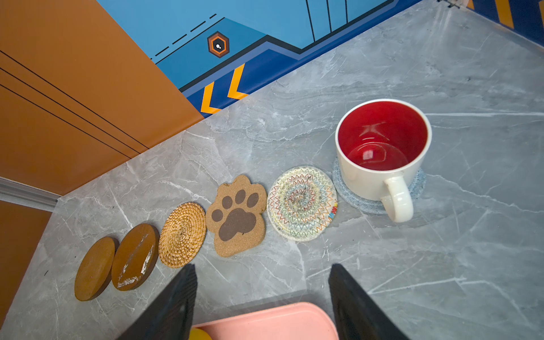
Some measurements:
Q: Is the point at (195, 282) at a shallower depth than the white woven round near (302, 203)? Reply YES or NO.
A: YES
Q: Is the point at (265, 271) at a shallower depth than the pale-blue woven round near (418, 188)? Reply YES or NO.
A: NO
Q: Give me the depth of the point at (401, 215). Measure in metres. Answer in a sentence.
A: Looking through the camera, the point at (401, 215) is about 0.178 metres away.
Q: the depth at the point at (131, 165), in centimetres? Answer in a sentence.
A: Relative to the camera, the point at (131, 165) sits at a depth of 52.9 centimetres.
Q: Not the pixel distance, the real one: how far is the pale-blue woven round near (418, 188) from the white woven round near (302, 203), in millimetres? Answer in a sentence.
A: The actual distance between the pale-blue woven round near (418, 188) and the white woven round near (302, 203) is close to 141 millimetres.
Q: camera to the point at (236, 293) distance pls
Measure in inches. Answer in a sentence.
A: The camera is separated from the point at (236, 293) by 10.4 inches.
